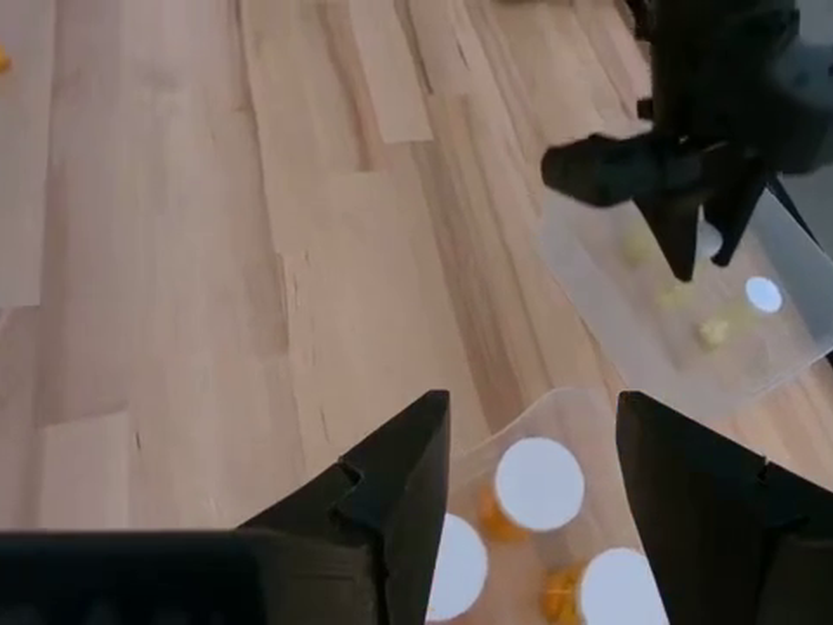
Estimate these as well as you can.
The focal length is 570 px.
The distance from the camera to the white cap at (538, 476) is 27.5 cm.
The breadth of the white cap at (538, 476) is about 4.4 cm.
